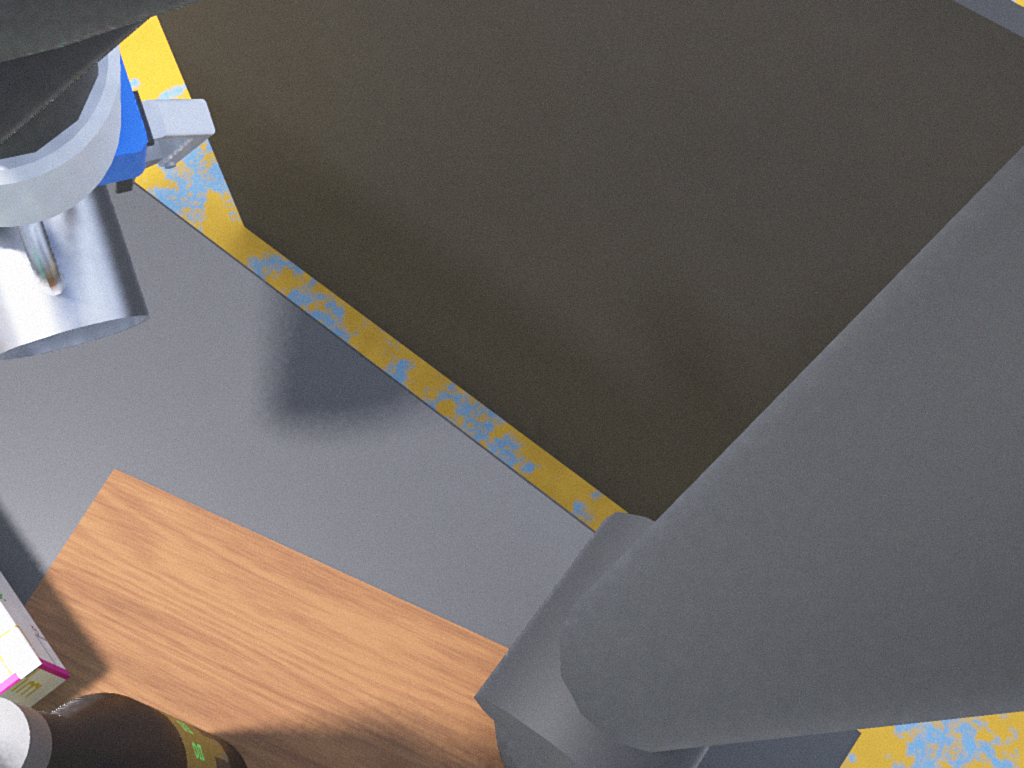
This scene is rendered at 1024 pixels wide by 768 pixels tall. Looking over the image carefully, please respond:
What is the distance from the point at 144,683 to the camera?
54.7 cm

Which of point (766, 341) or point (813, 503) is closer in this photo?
point (813, 503)

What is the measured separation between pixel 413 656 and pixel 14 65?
0.418 metres

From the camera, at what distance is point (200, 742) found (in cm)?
45.6

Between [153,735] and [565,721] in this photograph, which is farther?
[153,735]

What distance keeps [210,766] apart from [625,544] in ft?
0.714

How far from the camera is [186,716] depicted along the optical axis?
540mm

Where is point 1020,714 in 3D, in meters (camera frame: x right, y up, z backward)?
(0.706, -0.459, -1.441)

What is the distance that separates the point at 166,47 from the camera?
76.80 inches

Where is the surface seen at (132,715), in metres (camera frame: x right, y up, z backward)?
(-0.145, -0.127, -0.397)

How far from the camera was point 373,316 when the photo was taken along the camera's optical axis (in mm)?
1676

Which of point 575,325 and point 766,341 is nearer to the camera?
point 766,341

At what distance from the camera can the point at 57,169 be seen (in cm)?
27.8

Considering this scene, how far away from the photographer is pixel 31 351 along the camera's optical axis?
48.3 cm

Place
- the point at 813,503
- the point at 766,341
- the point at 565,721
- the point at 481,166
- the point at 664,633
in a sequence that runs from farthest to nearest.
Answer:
the point at 481,166
the point at 766,341
the point at 565,721
the point at 664,633
the point at 813,503

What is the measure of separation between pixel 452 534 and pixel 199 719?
16.3 centimetres

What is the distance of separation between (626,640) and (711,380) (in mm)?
844

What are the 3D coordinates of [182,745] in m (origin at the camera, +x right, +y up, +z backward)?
(-0.134, -0.147, -0.423)

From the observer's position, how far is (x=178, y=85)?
191.2 cm

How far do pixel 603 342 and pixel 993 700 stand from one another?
1.049m

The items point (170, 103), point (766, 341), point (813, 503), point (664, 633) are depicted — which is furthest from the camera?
point (766, 341)

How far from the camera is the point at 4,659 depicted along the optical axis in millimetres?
514

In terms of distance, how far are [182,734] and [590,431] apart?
1.019 m
